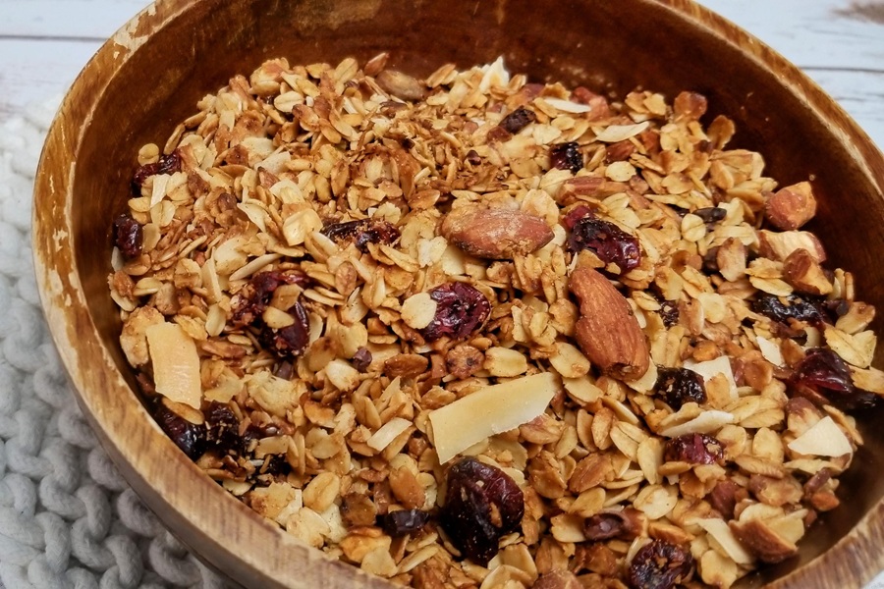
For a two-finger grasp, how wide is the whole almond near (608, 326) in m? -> 0.011 metres
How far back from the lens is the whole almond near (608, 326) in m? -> 0.227 metres
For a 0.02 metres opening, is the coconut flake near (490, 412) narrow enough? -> yes
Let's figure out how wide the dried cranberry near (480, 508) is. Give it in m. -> 0.014 metres
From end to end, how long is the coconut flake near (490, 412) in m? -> 0.024 metres
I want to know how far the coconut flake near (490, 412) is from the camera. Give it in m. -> 0.222 metres
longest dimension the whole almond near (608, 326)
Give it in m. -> 0.023 metres
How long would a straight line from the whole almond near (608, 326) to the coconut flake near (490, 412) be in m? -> 0.026 metres
